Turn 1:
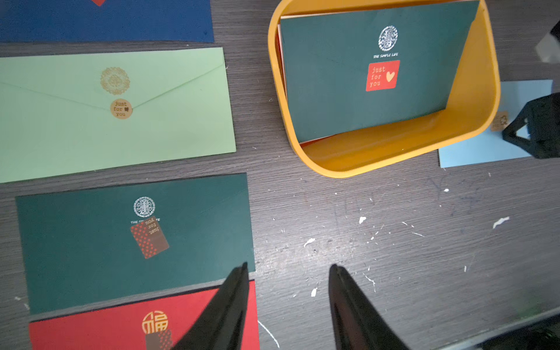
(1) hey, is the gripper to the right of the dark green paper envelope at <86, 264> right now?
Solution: yes
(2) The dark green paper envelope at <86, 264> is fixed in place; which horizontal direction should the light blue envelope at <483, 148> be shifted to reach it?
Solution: left
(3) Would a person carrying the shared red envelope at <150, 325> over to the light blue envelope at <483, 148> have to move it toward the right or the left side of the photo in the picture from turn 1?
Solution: right
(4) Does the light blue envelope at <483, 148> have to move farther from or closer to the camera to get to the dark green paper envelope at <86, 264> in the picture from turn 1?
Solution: closer
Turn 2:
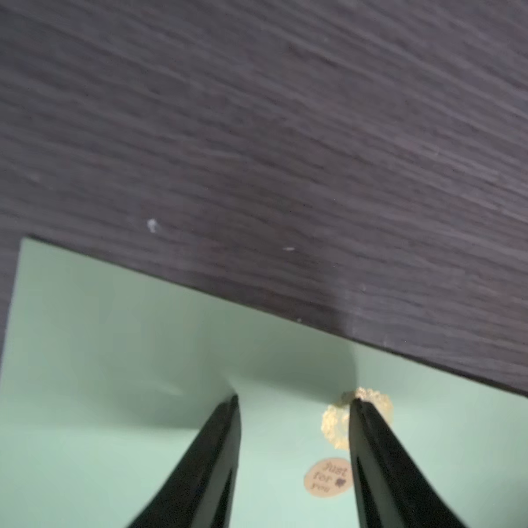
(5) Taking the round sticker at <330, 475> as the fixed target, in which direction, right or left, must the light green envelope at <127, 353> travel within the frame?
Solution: right
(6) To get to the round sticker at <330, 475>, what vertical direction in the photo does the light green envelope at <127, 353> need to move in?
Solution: down
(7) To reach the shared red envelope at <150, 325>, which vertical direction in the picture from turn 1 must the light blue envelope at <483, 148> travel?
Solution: down
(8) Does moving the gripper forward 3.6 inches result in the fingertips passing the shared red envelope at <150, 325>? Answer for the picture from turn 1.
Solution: yes
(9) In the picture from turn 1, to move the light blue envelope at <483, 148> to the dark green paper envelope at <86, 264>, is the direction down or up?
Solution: down
